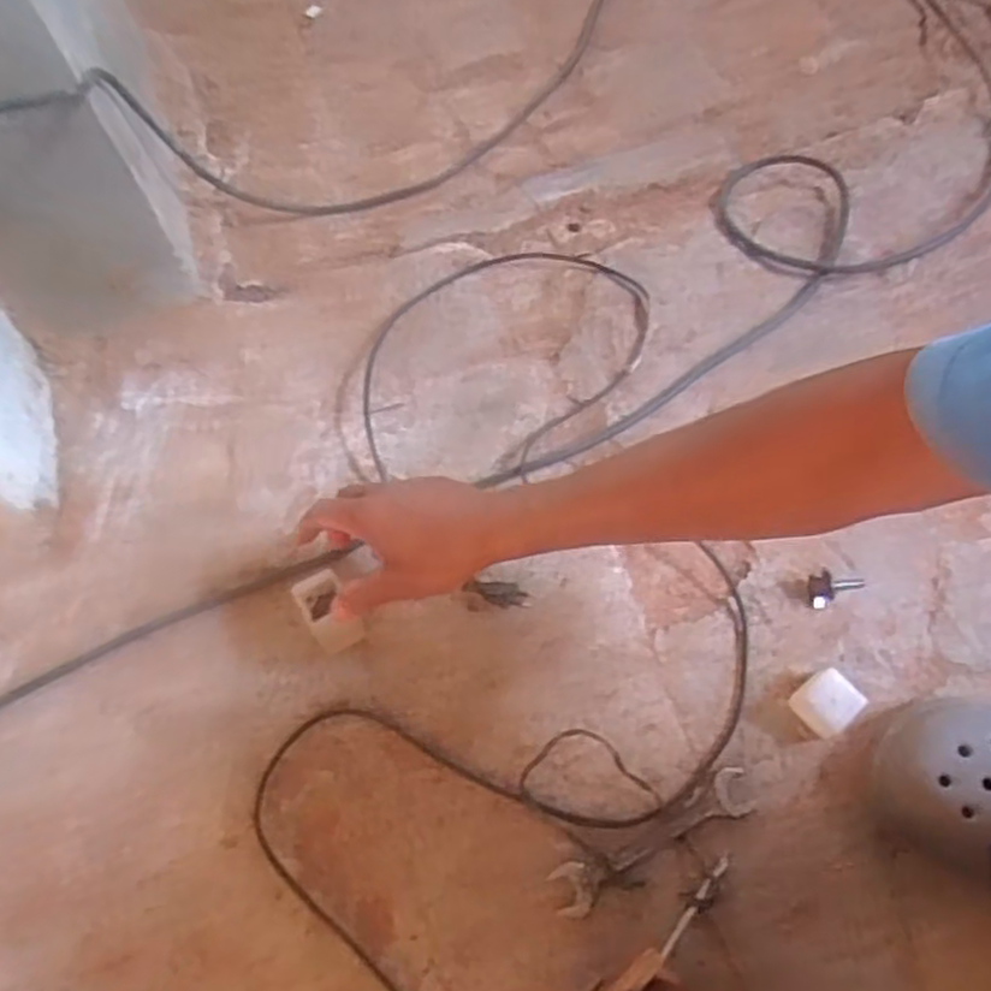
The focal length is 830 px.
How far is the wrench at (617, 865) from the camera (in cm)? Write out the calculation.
Edge pixels: (557, 911), (749, 795)
Real span across the line of sight ~ 15.1 cm
Span in the image = sqrt((749 - 557)**2 + (911 - 795)**2) = 224 px
Depth = focal length * real span / span in the image = 830 * 15.1 / 224 = 56.0 cm
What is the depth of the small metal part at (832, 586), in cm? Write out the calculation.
Edge pixels: (810, 607), (862, 578)
Real span across the line of sight ~ 4.4 cm
Span in the image = sqrt((862 - 810)**2 + (607 - 578)**2) = 60 px
Depth = focal length * real span / span in the image = 830 * 4.4 / 60 = 60.9 cm
